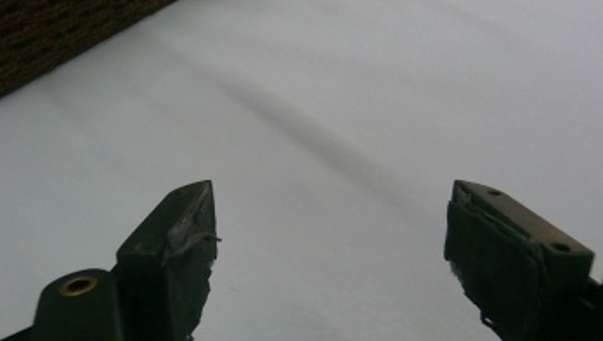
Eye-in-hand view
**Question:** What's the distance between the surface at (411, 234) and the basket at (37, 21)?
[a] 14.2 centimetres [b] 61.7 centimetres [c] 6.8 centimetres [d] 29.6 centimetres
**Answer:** d

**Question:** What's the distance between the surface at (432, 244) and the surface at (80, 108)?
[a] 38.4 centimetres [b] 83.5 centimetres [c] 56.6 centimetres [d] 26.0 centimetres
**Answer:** d

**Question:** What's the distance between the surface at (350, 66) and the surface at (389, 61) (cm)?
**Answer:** 2.9 centimetres

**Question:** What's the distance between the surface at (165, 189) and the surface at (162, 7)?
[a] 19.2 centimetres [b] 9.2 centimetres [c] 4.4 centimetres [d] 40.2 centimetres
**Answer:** a

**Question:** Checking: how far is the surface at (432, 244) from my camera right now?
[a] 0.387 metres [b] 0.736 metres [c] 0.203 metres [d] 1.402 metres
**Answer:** c

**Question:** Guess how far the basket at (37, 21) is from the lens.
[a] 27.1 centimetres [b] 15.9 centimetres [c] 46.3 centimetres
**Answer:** a

